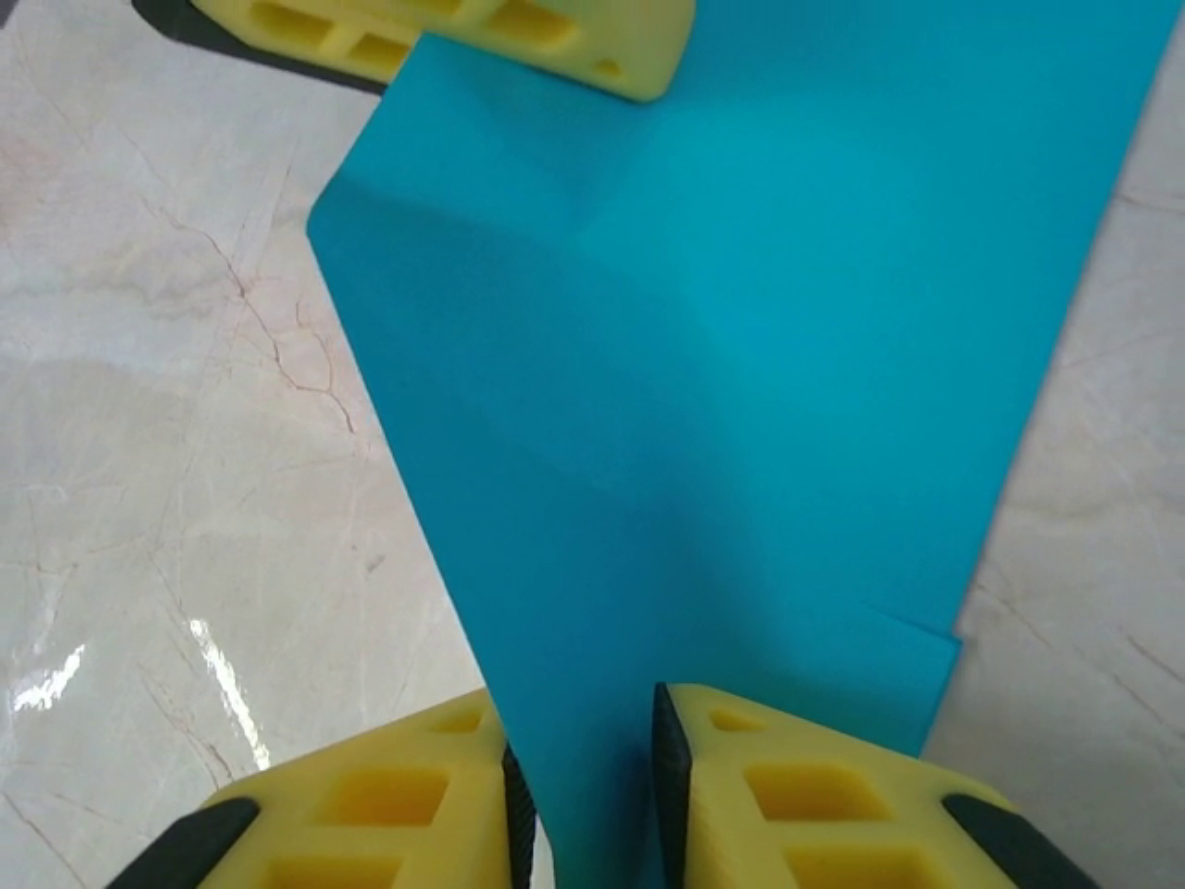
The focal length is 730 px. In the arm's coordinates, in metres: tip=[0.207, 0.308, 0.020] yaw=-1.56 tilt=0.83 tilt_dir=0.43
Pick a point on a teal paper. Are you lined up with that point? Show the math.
Teal paper: at (700, 350)
Where the gripper would land, going straight down: (595, 721)
Offset right in the picture ≈ 0.015 m
Offset up in the picture ≈ 0.050 m
Picture right, in the arm's axes = (cos(yaw), sin(yaw)) = (cos(-1.56), sin(-1.56)) = (0.011, -1.000)
Picture up, in the arm's axes = (-sin(yaw), cos(yaw)) = (1.000, 0.011)
Move = offset right · picture right + offset up · picture up = 0.015 · (0.011, -1.000) + 0.050 · (1.000, 0.011) = (0.050, -0.014) m
Target = tip + move = (0.207, 0.308) + (0.050, -0.014) = (0.257, 0.294) m
Length of the move = √(0.050² + (-0.014)²) = 0.052 m
Lined up (within 0.02 m)? 0.052 ≥ 0.02, so no
